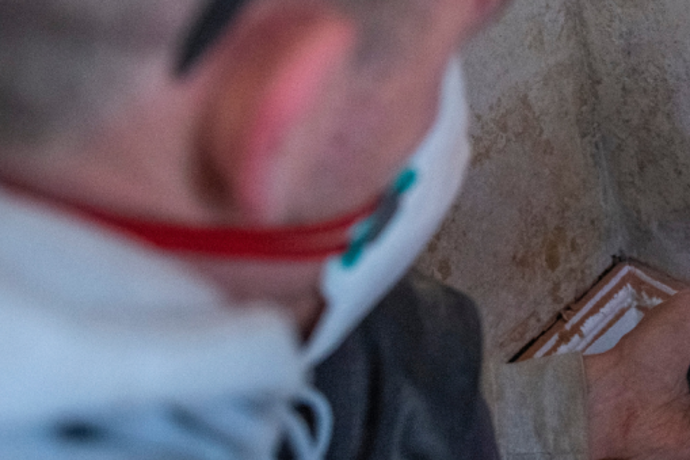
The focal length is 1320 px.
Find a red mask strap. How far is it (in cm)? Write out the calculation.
Location: (224, 238)
Edges: (4, 182), (347, 244)
Size in the image = √((347 − 4)² + (244 − 182)²) = 349 px
Physical size ≈ 11.4 cm
Distance from the camera = focal length × physical size / size in the image = 1320 × 11.4 / 349 = 43.1 cm
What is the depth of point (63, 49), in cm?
37.0
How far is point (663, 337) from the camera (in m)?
0.764
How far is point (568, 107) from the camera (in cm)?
93.7
